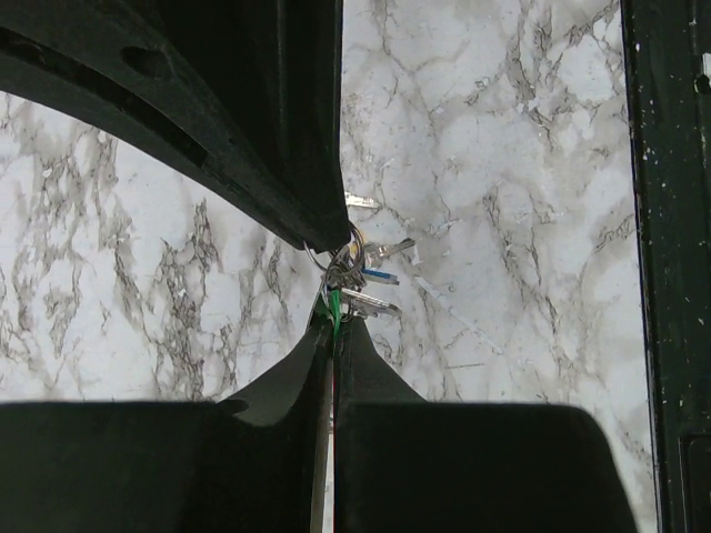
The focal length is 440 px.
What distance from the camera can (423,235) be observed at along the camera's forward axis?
37.5 cm

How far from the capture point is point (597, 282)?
0.346 meters

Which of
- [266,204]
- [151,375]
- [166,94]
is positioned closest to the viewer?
[166,94]

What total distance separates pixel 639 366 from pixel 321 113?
1.086 feet

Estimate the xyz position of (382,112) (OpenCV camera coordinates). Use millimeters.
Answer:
(21, -143, 389)

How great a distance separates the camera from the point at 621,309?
1.121ft

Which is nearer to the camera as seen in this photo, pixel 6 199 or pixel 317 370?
pixel 317 370

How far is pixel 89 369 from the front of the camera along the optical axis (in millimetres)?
426

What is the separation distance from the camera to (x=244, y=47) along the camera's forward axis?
10.9 centimetres

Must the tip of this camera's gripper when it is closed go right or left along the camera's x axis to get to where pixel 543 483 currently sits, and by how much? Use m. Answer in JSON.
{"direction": "right", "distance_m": 0.020}

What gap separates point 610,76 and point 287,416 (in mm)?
407

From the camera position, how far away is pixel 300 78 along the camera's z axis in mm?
126

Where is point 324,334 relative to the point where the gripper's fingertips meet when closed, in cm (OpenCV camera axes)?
(-0.3, -0.1, -2.6)

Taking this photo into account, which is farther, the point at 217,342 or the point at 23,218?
the point at 23,218

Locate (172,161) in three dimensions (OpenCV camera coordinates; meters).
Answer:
(-0.050, -0.029, 0.115)

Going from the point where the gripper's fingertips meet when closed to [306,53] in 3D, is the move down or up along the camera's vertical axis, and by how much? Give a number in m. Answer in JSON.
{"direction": "up", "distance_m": 0.082}

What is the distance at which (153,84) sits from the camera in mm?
88

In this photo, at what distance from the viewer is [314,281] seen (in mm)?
390

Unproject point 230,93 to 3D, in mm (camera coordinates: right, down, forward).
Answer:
(-31, -43, 105)

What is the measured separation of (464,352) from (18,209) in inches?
18.81

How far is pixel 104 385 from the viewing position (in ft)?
1.383

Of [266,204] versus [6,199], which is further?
[6,199]

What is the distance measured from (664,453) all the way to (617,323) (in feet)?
0.339

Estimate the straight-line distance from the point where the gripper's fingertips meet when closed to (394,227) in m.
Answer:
0.241

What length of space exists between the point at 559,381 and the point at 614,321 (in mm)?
64

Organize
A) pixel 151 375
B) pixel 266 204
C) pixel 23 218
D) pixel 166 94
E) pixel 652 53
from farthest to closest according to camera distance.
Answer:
pixel 23 218 > pixel 151 375 > pixel 652 53 > pixel 266 204 > pixel 166 94

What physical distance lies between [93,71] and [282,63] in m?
0.043
